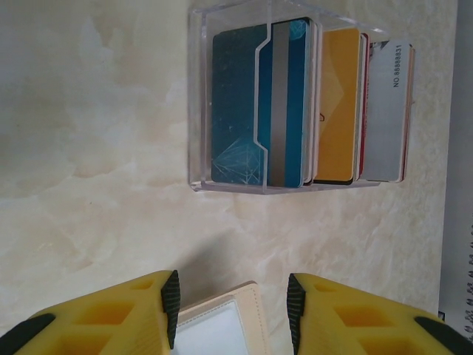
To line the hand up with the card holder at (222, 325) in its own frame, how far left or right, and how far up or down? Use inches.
0.2 in to the left / 3.1 in down
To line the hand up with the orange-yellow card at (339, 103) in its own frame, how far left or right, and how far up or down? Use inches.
2.3 in to the right / 1.5 in up
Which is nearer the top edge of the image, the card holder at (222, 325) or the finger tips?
the finger tips
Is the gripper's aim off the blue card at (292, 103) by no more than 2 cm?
no
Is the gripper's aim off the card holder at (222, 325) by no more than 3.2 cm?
no
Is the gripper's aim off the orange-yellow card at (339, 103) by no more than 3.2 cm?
no
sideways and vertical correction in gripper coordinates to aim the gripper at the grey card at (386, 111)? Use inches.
3.7 in to the right / 1.3 in up
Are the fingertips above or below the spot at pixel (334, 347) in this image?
above
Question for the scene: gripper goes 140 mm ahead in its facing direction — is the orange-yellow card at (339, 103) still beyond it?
no
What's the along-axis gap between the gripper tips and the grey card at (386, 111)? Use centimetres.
around 10.9 cm
